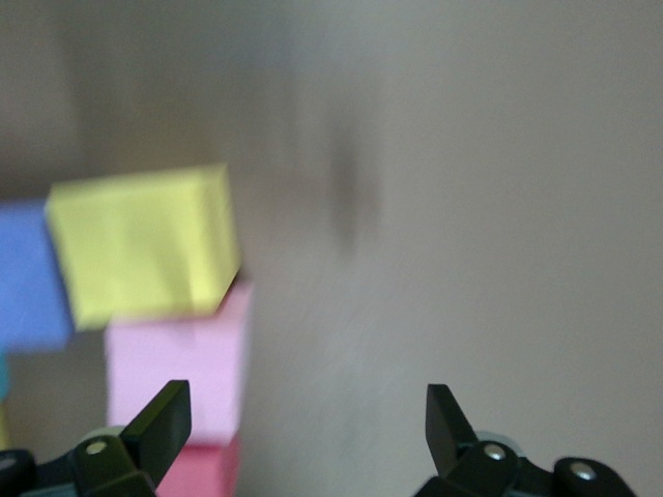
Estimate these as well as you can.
**distance camera the pink block at (x=203, y=351)
I need it in centimeters.**
19 centimeters

**Hey, how wide's the yellow block at (x=146, y=242)? I need it in centimeters.**
9 centimeters

**How far into the scene is the yellow block at (x=146, y=242), counting from the camera? I need it in centimeters.**
18 centimeters

